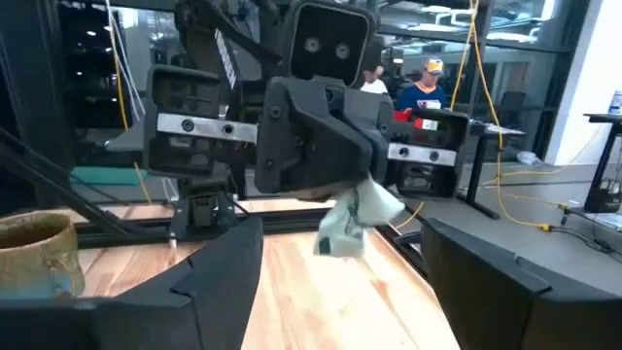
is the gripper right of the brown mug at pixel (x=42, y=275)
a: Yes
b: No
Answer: a
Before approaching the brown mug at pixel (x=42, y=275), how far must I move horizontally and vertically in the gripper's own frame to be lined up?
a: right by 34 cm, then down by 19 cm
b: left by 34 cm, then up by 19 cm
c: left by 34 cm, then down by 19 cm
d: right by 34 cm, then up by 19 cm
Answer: c
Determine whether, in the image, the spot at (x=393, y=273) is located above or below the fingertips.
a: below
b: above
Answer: a
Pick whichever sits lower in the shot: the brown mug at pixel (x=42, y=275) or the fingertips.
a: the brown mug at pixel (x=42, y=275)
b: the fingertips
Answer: a
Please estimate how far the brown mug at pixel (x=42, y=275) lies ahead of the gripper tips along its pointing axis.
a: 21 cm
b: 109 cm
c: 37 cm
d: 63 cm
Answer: a
